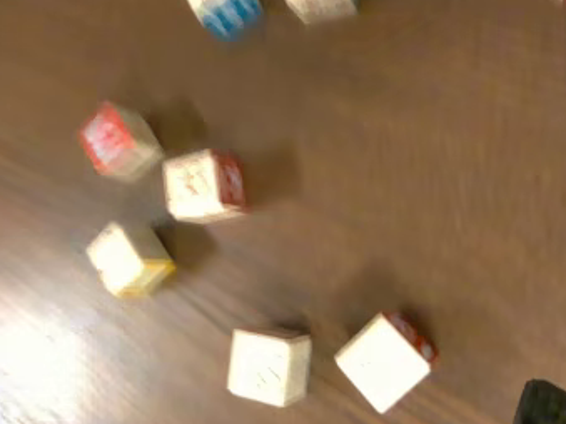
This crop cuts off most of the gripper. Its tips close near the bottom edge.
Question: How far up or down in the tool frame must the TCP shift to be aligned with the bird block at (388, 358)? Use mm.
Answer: Down: 83 mm

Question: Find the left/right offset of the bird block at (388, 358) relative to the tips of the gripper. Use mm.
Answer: Right: 57 mm

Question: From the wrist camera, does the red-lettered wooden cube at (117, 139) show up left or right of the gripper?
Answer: Left

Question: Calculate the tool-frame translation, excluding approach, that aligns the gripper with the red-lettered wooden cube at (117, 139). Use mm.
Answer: Left: 79 mm / down: 23 mm

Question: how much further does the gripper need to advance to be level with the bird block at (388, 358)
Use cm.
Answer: 11.2 cm

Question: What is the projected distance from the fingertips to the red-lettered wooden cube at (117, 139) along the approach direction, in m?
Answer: 0.229 m

